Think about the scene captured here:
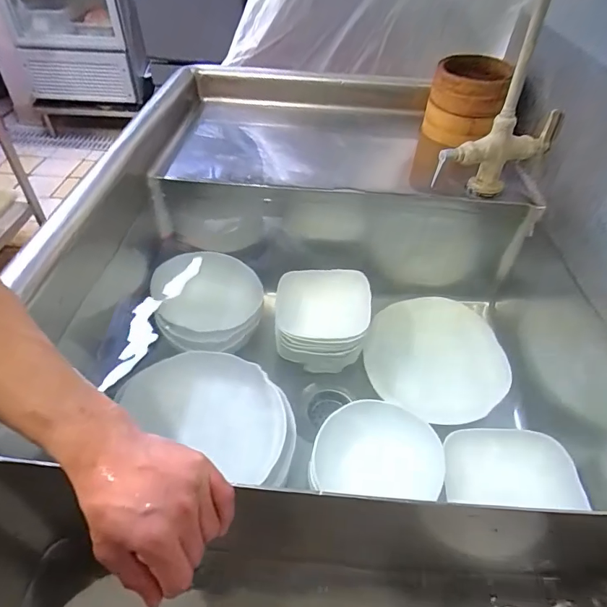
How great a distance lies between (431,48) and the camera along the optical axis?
962 millimetres

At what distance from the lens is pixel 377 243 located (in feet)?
2.15

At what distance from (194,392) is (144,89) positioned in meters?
2.10

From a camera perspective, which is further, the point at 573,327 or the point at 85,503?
the point at 573,327

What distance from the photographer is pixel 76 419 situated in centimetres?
29.4

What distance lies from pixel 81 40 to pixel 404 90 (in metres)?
2.04

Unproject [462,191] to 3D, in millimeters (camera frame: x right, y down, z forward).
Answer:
(256, -180, 682)

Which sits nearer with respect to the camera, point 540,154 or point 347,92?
point 540,154

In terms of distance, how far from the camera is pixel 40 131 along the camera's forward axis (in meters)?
2.40

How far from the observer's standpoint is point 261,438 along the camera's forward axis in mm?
572

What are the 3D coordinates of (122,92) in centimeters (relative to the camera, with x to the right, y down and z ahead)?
(-93.2, -108.5, 217.4)

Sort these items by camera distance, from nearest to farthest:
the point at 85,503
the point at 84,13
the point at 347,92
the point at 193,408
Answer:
the point at 85,503, the point at 193,408, the point at 347,92, the point at 84,13

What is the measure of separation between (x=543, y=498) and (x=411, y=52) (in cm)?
95.0

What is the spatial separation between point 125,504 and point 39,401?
90 millimetres

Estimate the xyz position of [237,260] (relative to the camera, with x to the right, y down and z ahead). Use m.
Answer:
(-0.107, -0.069, 0.682)

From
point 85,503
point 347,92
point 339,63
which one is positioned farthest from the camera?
point 339,63

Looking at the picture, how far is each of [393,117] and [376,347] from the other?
1.624 feet

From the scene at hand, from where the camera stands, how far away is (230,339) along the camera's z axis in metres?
0.62

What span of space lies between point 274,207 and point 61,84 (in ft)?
7.29

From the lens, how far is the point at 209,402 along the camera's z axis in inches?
22.53

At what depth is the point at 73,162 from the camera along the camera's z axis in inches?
86.09

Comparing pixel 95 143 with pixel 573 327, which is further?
pixel 95 143

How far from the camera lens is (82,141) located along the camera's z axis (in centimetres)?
239.2
